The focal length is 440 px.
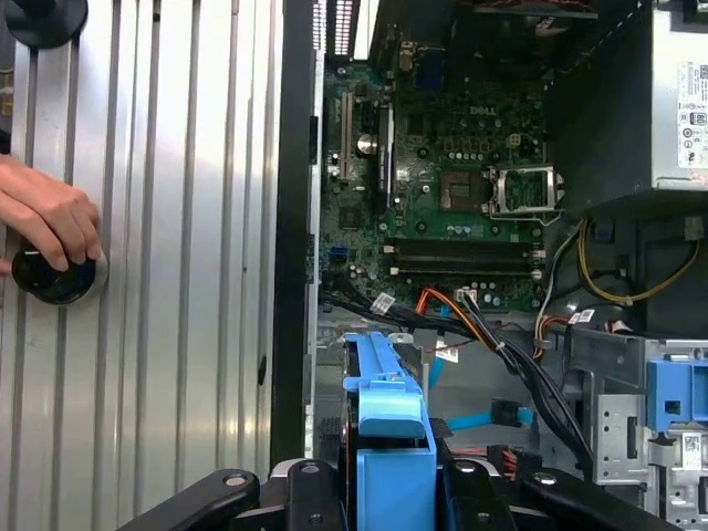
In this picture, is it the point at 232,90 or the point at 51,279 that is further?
the point at 232,90

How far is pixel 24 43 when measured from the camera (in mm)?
438

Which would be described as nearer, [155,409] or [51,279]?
[51,279]

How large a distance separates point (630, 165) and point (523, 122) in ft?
0.468

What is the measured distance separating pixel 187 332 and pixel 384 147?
0.865ft

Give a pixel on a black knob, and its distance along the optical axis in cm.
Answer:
(50, 277), 38.3 cm

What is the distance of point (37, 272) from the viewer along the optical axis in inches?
15.06

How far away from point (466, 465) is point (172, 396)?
1.280 feet

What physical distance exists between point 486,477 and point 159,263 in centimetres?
40.7

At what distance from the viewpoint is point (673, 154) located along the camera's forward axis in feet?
1.002

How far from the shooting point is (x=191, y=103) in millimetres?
450

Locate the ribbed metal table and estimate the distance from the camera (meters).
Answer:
(166, 277), 0.440 meters

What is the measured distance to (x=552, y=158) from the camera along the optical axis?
44.0cm

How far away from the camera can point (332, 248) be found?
425 mm

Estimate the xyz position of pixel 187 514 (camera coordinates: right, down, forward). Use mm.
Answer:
(-35, 52, 92)

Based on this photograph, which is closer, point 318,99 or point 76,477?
point 318,99

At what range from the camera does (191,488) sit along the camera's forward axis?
0.102 metres

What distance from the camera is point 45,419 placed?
427 mm

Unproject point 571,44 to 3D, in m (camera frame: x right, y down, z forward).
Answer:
(0.173, -0.178, 0.342)
